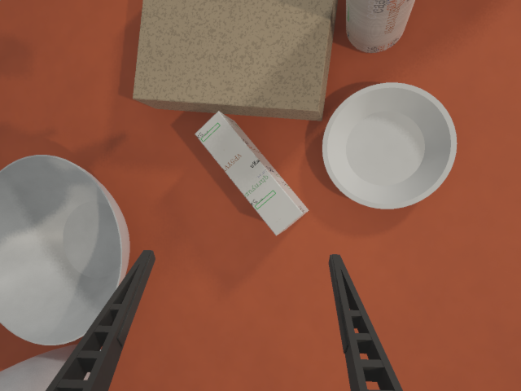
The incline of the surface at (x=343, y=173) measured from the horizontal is 44°.
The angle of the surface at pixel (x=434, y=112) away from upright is 47°.
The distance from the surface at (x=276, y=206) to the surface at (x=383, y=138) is 121 mm.
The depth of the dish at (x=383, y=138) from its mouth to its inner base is 16 mm.
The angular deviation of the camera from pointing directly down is 15°.
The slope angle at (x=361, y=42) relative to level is 90°.
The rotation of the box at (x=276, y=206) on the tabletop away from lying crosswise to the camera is 50°.
